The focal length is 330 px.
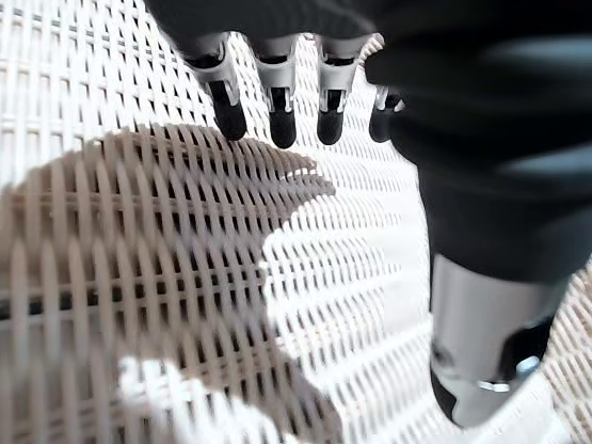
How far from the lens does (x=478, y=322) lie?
69mm

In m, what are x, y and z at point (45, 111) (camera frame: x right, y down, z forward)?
(-0.085, -0.037, 0.114)

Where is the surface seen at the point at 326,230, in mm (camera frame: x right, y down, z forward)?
(17, 4, 180)

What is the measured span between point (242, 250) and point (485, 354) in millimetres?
92

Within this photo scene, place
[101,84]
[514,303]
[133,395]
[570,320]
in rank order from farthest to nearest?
[570,320] > [101,84] > [133,395] > [514,303]

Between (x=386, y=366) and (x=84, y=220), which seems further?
(x=386, y=366)

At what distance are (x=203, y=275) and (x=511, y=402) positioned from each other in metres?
0.22

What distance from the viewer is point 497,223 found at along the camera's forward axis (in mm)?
56

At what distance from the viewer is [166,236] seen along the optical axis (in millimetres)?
119

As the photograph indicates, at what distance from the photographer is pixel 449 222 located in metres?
0.06

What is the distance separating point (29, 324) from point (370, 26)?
10.4 centimetres

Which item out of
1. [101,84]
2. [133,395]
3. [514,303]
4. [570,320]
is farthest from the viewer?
[570,320]

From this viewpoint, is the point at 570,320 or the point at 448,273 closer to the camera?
the point at 448,273

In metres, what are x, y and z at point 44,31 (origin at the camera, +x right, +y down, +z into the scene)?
(-0.097, -0.074, 0.130)

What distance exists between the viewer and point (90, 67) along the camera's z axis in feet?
0.44

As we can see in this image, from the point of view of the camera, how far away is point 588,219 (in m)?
0.05

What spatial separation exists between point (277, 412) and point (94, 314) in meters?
0.07

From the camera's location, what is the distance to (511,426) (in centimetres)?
20.3

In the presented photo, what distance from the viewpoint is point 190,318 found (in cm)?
11.1

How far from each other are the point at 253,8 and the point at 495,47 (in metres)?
0.05

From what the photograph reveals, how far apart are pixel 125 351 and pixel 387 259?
151 millimetres

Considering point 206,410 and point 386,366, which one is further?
point 386,366

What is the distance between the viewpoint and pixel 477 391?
0.08 meters
